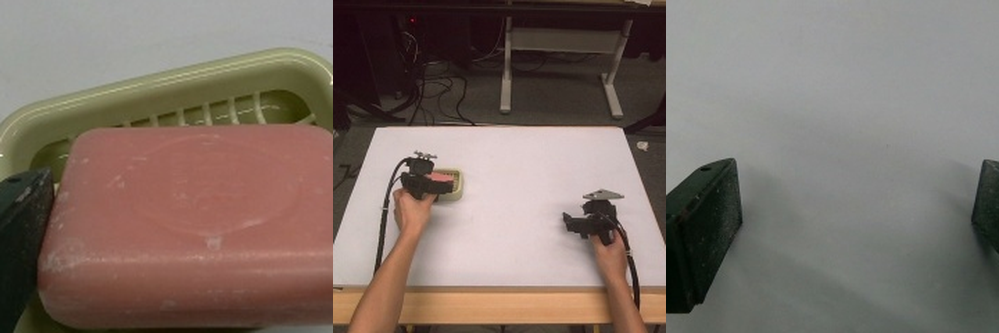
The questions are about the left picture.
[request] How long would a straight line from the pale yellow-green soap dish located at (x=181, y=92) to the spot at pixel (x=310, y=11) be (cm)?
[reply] About 9.7 centimetres.
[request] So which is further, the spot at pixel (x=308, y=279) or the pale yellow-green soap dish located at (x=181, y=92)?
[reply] The pale yellow-green soap dish located at (x=181, y=92).
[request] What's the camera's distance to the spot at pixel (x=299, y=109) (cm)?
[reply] About 13.6 centimetres.
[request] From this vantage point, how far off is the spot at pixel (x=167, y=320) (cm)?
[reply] About 7.0 centimetres.
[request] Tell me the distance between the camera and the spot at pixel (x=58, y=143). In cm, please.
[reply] About 13.0 centimetres.
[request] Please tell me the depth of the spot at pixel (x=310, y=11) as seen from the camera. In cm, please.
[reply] About 17.9 centimetres.
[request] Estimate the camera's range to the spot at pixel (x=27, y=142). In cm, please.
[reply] About 12.1 centimetres.
